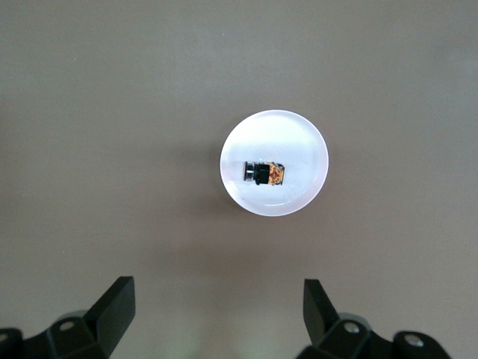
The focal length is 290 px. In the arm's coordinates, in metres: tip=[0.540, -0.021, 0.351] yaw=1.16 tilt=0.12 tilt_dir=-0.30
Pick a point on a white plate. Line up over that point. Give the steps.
White plate: at (279, 136)
Going straight down, the gripper lands at: (229, 167)
Offset right in the image: about 0.086 m
Offset up in the image: about 0.052 m
Image right, in the arm's axes = (cos(yaw), sin(yaw)) = (cos(1.16), sin(1.16)) = (0.399, 0.917)
Image up, in the arm's axes = (-sin(yaw), cos(yaw)) = (-0.917, 0.399)
Move = offset right * image right + offset up * image up = 0.086 * (0.399, 0.917) + 0.052 * (-0.917, 0.399) = (-0.013, 0.100) m
New position = tip + move = (0.540, -0.021) + (-0.013, 0.100) = (0.527, 0.079) m
Distance to move = sqrt((-0.013)^2 + 0.100^2) = 0.101 m
Already lined up (within 0.02 m)? 0.101 >= 0.02, so no
